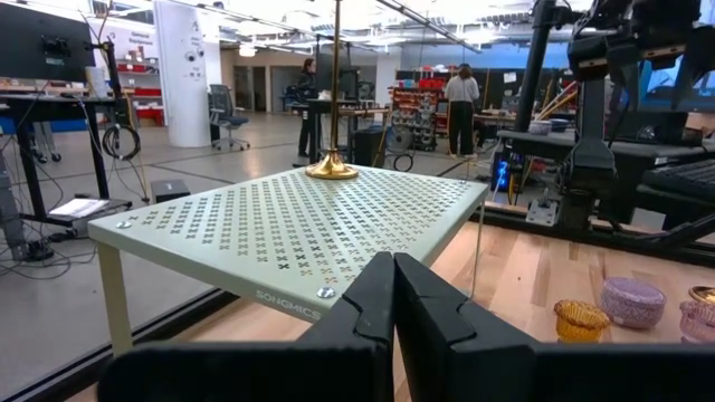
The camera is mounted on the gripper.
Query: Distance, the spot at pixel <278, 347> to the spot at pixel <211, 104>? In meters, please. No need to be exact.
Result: 4.80 m
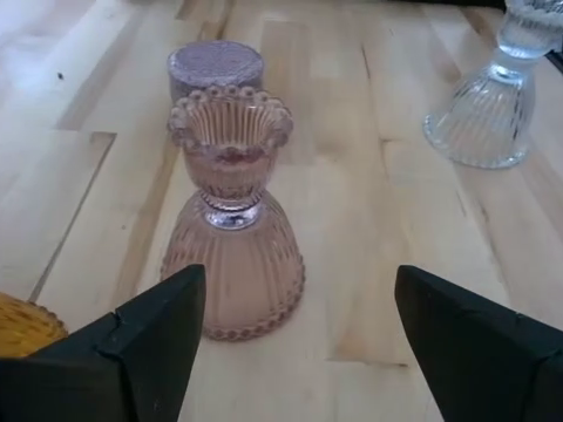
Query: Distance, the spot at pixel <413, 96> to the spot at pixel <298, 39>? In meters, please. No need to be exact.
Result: 0.13 m
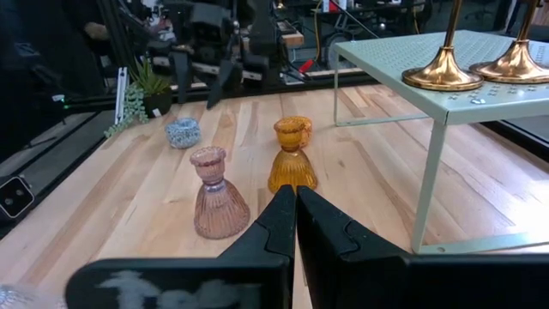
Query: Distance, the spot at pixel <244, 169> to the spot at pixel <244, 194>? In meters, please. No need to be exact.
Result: 0.06 m
